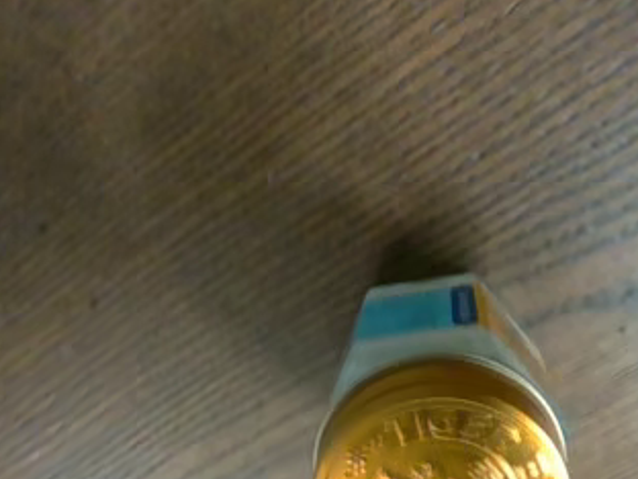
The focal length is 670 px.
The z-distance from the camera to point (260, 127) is 13.6 centimetres.
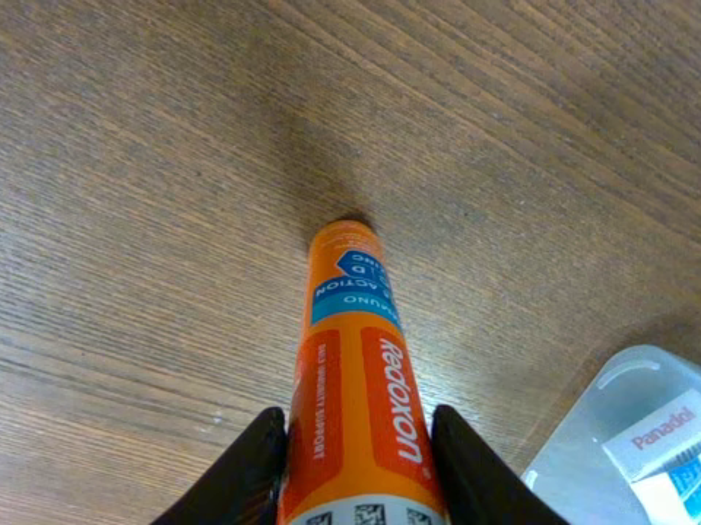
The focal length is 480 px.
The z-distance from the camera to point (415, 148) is 17.6 centimetres.
